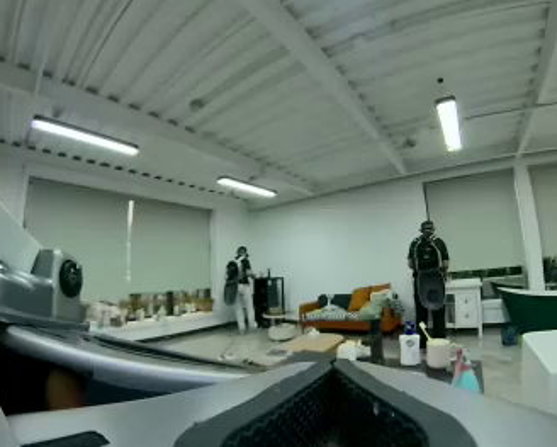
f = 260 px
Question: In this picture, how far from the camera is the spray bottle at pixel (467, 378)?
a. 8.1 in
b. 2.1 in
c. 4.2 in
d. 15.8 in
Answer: d

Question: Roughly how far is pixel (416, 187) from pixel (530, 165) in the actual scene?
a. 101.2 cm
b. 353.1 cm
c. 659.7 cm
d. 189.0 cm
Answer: d

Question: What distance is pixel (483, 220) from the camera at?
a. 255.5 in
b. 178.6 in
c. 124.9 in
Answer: c

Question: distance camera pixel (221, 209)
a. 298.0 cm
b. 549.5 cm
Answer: b

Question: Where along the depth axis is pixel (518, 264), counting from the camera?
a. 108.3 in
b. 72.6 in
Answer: a

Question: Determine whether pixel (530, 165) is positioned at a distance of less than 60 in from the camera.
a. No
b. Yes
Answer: a

